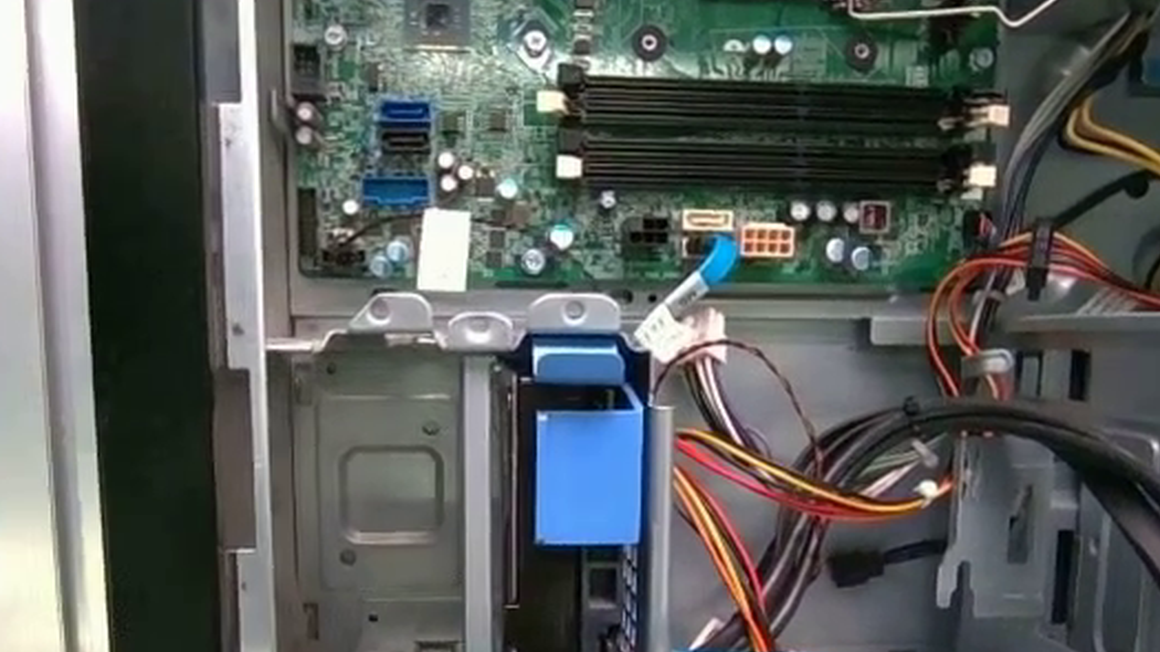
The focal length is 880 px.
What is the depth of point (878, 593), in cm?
34.2
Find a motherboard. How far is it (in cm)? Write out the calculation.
Pixel: (617, 82)
Opposite edges: (290, 92), (990, 92)
Size in pixels = 990 - 290 = 700 px
Physical size ~ 23.6 cm
Depth = focal length * physical size / size in pixels = 880 * 23.6 / 700 = 29.7 cm
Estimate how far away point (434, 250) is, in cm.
24.1
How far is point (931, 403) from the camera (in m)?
0.28
